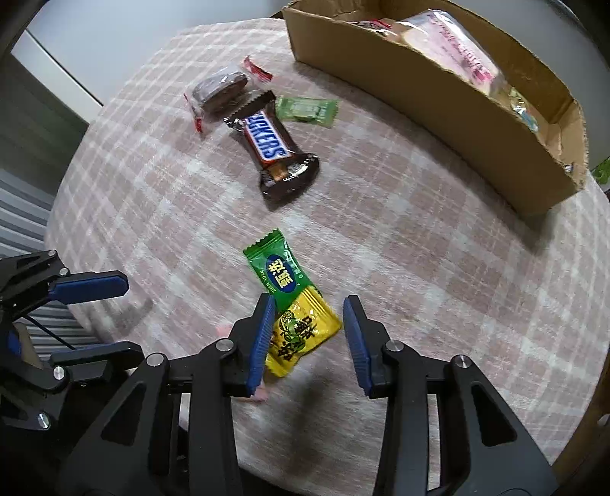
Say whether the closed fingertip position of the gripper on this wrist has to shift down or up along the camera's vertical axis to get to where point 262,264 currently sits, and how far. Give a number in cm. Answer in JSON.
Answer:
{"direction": "up", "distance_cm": 2.4}

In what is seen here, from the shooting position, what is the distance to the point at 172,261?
0.14 m

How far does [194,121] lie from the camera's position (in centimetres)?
17.6

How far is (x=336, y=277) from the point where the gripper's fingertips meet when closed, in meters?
0.02

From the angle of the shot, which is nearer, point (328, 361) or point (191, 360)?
point (191, 360)

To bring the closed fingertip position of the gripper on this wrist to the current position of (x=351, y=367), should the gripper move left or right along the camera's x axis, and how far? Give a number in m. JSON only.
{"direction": "right", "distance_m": 0.024}

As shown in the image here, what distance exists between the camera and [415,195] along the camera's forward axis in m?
0.14

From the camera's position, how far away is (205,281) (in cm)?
13.8

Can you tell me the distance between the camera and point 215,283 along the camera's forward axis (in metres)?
0.14

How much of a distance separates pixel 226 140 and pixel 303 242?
10.3 centimetres

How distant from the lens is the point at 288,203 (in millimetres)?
144

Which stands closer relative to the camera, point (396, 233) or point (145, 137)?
point (396, 233)

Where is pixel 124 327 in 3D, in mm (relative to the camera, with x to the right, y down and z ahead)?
(-146, 70, 138)

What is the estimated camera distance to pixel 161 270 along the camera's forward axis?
144 millimetres

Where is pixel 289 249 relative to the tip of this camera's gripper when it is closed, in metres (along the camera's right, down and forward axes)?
(-0.010, -0.032, 0.002)

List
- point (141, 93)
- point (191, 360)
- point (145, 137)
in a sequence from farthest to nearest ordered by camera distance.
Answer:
point (141, 93) → point (145, 137) → point (191, 360)

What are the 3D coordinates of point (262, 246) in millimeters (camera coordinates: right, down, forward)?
(-25, 3, 132)

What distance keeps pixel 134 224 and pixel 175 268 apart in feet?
0.21

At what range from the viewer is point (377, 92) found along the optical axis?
14.8cm

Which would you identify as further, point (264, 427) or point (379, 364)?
point (264, 427)

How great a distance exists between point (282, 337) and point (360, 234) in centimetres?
7.2

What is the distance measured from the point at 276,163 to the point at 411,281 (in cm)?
10.6

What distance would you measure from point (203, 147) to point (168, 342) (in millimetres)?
150

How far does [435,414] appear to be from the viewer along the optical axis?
99mm

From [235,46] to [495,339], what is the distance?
0.38 metres

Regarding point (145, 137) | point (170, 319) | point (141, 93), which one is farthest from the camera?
point (141, 93)

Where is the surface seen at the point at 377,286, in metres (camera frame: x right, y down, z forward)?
(0.040, 0.025, 0.125)
